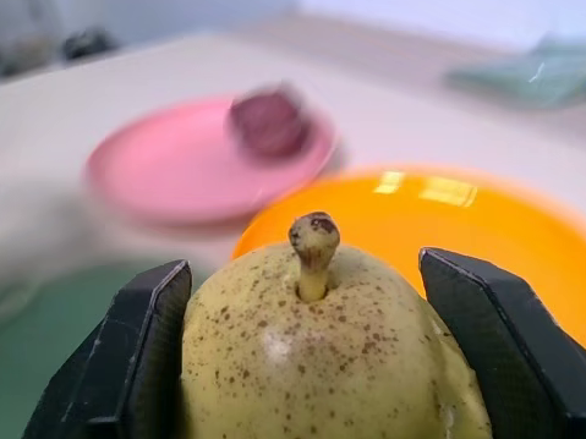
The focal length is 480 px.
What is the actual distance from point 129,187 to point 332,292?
1.096 ft

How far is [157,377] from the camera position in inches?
2.66

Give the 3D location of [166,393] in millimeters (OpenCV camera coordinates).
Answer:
(-19, 26, 71)

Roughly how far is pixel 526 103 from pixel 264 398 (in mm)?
473

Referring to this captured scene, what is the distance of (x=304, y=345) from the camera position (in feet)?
0.21

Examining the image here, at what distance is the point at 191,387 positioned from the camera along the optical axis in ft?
0.23

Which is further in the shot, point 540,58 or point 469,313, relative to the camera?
point 540,58

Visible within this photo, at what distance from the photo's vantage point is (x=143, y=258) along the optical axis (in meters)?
0.30

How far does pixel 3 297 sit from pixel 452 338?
0.903 feet

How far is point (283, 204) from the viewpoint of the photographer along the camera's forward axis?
12.38 inches

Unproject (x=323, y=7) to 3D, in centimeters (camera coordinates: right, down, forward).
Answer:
(4.9, -34.4, 80.9)

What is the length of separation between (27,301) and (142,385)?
24.5 centimetres

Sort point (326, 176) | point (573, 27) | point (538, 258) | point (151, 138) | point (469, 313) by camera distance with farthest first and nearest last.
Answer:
point (573, 27) > point (151, 138) > point (326, 176) > point (538, 258) > point (469, 313)

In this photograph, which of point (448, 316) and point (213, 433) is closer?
point (213, 433)

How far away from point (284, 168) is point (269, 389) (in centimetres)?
32.3

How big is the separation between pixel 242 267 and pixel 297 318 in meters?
0.02

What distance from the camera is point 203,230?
32.3 cm

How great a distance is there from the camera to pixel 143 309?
0.07 metres

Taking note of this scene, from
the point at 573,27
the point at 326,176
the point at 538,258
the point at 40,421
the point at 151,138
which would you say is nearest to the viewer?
the point at 40,421

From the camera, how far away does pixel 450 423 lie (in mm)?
66

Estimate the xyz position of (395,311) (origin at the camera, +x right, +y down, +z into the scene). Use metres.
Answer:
(0.015, 0.013, 0.071)

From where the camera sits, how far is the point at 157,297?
0.08 m
